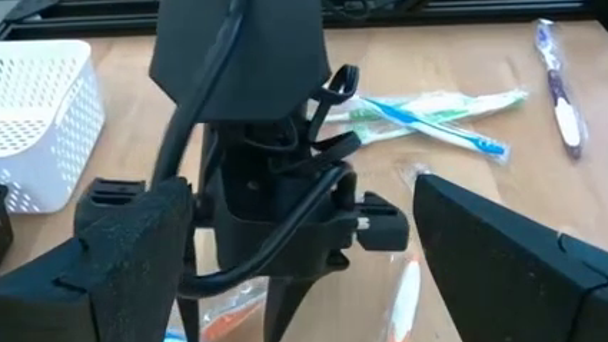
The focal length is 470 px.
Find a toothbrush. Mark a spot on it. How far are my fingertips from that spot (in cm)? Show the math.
Where the fingertips would meet: at (297, 191), depth ≈ 11.0 cm
Toothbrush: at (458, 136), depth ≈ 41.4 cm
Forward = object depth - fingertip depth = 41.4 - 11.0 = 30.4 cm
Right of the fingertips ≈ 17.3 cm
Down from the fingertips ≈ 0.4 cm
Straight-line distance = √(forward² + right² + down²) = √(30.4² + 17.3² + 0.4²) = 35.0 cm
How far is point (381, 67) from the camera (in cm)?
50.2
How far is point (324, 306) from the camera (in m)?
0.315
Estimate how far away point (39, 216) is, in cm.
39.2
